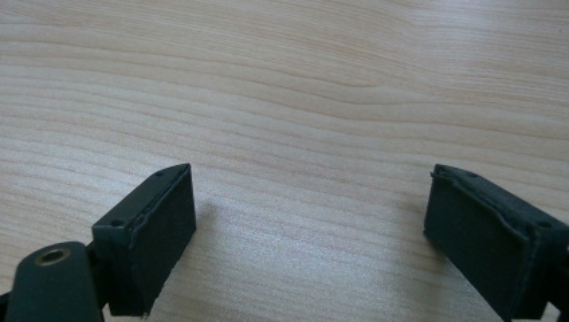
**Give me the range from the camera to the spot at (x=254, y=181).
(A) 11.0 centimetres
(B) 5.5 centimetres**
(A)

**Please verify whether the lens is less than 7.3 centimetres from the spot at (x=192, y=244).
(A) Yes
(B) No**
(B)

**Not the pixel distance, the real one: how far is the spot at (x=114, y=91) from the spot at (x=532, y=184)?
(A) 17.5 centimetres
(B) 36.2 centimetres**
(A)

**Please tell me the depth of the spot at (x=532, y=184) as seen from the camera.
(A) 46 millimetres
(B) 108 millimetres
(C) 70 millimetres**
(B)

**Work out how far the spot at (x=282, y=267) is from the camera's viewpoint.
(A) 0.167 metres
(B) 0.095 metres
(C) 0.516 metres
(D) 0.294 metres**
(B)

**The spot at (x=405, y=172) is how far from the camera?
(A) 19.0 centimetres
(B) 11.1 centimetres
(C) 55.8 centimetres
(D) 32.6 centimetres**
(B)

